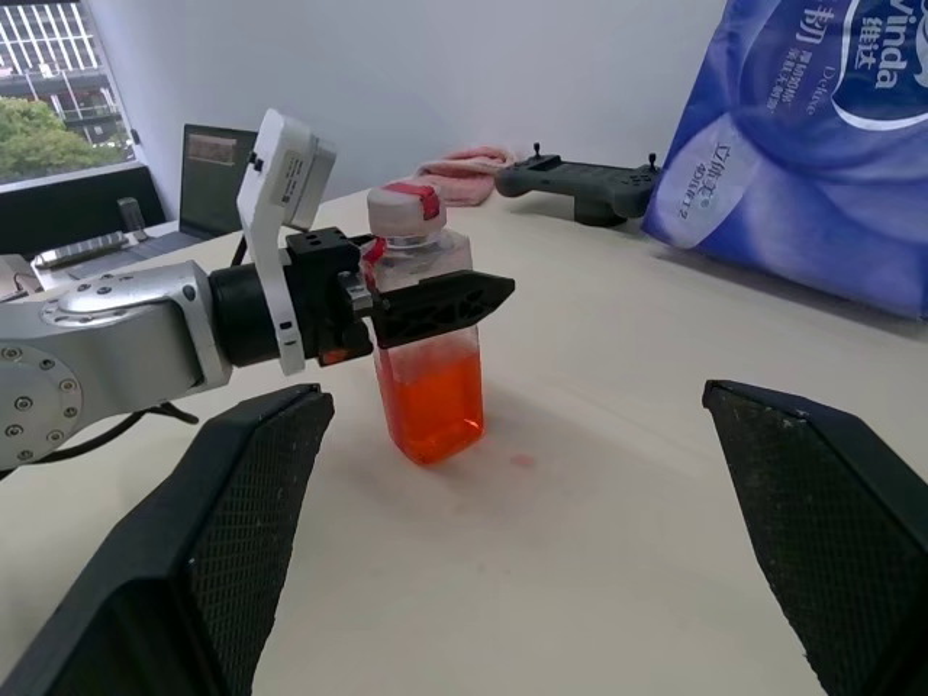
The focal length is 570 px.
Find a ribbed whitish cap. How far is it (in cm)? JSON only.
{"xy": [403, 209], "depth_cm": 27.2}
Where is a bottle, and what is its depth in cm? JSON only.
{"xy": [429, 377], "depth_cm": 31.4}
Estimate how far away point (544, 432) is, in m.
0.359
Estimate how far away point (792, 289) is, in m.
0.491
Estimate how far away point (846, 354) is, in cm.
40.2
